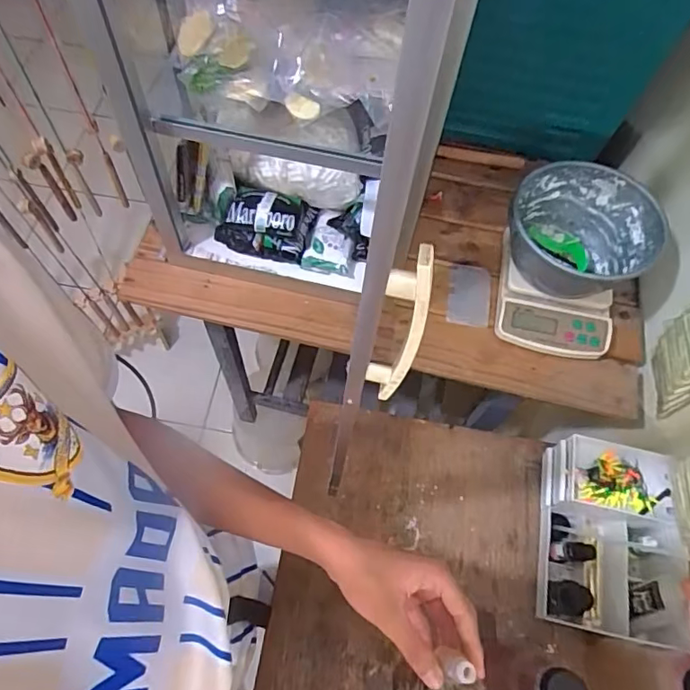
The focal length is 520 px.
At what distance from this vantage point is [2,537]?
0.782ft

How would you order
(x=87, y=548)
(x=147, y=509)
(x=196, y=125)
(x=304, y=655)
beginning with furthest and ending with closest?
(x=304, y=655) > (x=196, y=125) > (x=147, y=509) > (x=87, y=548)

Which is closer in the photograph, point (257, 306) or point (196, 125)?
point (196, 125)

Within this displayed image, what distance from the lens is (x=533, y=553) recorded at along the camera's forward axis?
0.73m

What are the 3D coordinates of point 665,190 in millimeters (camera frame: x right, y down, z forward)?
(492, -239, 828)

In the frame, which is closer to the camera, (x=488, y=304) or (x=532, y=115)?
(x=488, y=304)

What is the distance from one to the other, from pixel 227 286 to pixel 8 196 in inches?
16.52

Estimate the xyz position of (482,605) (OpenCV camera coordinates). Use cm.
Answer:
(17.9, 34.1, 69.8)

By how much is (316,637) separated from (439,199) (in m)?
0.69

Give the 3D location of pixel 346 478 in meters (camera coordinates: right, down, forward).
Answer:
(0.001, 0.196, 0.769)

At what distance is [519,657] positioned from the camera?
57.3 cm

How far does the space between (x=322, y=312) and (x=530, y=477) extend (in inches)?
15.20

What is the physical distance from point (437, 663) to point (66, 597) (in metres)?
0.29

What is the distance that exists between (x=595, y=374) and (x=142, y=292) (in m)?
0.67

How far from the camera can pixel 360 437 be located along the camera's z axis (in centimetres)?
79.0

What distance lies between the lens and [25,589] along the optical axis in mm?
255

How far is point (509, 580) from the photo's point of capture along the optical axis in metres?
0.71

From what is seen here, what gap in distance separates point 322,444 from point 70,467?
521mm

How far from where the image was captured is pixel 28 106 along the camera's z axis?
3.336 feet

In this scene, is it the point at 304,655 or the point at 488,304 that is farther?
the point at 488,304

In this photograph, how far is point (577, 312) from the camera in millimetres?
768

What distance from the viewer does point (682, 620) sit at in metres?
0.60

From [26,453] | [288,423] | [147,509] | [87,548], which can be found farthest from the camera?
[288,423]
